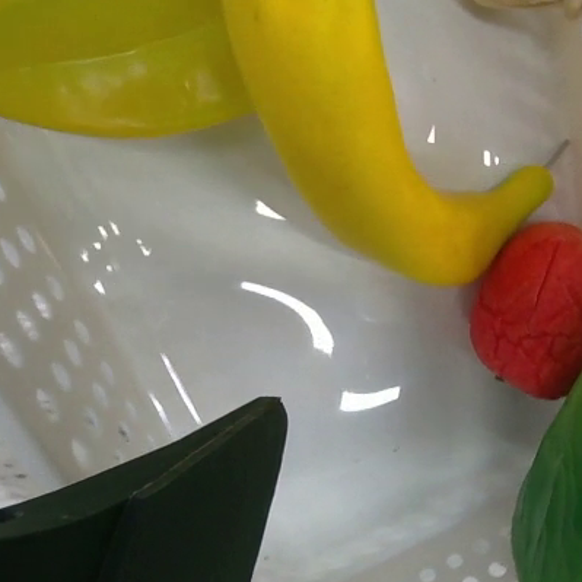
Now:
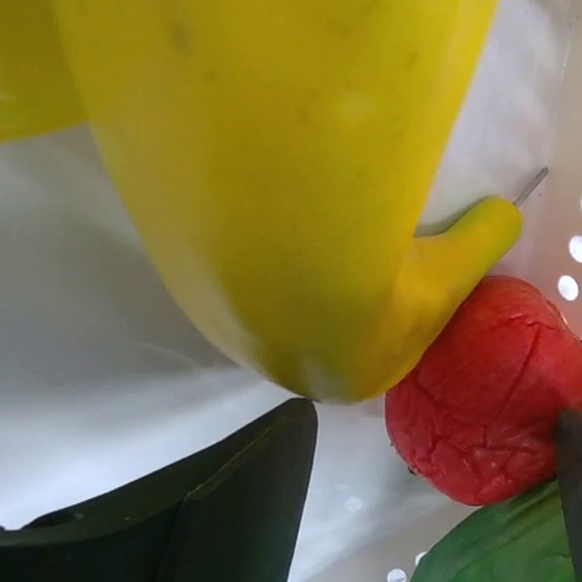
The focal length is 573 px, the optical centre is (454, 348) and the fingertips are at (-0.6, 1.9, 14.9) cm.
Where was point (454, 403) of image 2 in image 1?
[504, 309]
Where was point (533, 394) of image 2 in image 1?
[557, 291]
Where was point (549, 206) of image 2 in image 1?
[578, 169]
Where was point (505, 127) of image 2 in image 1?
[525, 124]
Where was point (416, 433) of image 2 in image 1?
[486, 340]
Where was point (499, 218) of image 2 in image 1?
[531, 176]
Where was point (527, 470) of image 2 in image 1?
[569, 354]
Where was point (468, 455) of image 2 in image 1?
[520, 346]
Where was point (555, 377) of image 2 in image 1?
[571, 274]
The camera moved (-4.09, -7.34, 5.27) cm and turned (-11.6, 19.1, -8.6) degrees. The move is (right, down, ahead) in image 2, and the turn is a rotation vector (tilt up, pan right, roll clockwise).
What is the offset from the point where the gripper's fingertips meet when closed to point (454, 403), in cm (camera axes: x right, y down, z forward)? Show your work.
In image 1: (504, 309)
Lens distortion: small
Without the rotation = (504, 309) rotated by (11.6, -19.1, 8.6) degrees = (323, 179)
Disparity in y = 179 - 403 = -224 px
Pixels from centre = 179 - 348 = -169 px
Depth = (focal length * move down - pixels from centre * move ahead) / disparity = (573 * (-7.34) - (-169) * 5.27) / (-224) = (-4205.82 - (-890.63)) / (-224) = -3315.19 / (-224) = 14.8 cm
Right of the camera = (x - centre x) * depth / focal length = (454 - 454) * 14.8 / 573 = 0.0 cm
Down from the camera = (y - centre y) * depth / focal length = (403 - 348) * 14.8 / 573 = 1.4 cm
Offset = (right, down, depth) - fingertips = (0.0, 1.4, 14.8) - (-0.6, 1.9, 14.9) = (0.6, -0.5, -0.1) cm
Between the fingers? yes
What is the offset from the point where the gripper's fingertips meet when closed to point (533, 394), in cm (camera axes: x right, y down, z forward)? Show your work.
In image 1: (557, 291)
Lens distortion: small
Without the rotation = (557, 291) rotated by (11.6, -19.1, 8.6) degrees = (381, 172)
Disparity in y = 172 - 394 = -222 px
Pixels from centre = 172 - 348 = -176 px
Depth = (focal length * move down - pixels from centre * move ahead) / disparity = (573 * (-7.34) - (-176) * 5.27) / (-222) = (-4205.82 - (-927.52)) / (-222) = -3278.3 / (-222) = 14.8 cm
Right of the camera = (x - centre x) * depth / focal length = (533 - 454) * 14.8 / 573 = 2.0 cm
Down from the camera = (y - centre y) * depth / focal length = (394 - 348) * 14.8 / 573 = 1.2 cm
Offset = (right, down, depth) - fingertips = (2.0, 1.2, 14.8) - (-0.6, 1.9, 14.9) = (2.6, -0.7, -0.1) cm
Between the fingers? maybe
